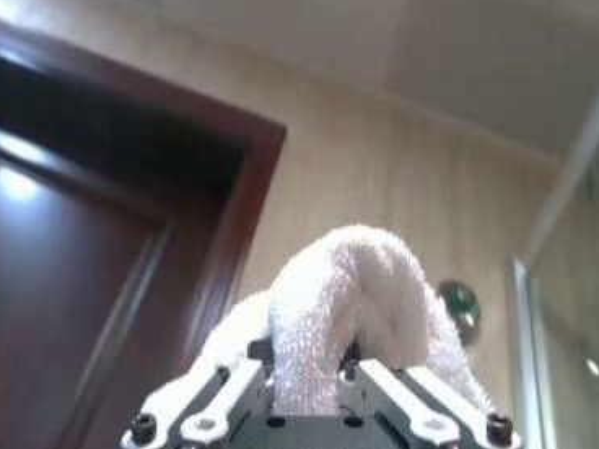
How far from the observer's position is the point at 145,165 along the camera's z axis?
3.971ft

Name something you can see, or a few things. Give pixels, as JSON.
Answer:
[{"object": "towel", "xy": [347, 280]}]

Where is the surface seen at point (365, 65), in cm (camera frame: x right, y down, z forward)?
(16.3, -29.8, 131.3)

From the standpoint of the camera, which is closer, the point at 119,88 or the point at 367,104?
the point at 119,88

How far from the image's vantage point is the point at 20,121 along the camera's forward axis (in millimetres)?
1210

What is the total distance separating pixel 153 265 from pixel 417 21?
2.383 feet

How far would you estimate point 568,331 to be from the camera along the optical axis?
995mm

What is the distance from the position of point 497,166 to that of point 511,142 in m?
0.072

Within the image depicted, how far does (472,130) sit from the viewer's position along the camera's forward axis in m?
1.334

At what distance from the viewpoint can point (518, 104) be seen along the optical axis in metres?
1.272

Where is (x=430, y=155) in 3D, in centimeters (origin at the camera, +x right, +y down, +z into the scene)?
(31.1, -12.5, 126.8)

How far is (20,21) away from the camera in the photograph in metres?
1.269

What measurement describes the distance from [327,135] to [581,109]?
1.903 ft

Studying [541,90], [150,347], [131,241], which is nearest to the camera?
[150,347]

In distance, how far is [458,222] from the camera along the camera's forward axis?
1166mm

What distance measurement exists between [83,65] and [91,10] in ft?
0.723

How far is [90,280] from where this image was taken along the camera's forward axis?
1029mm

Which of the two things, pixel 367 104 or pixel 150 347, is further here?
pixel 367 104
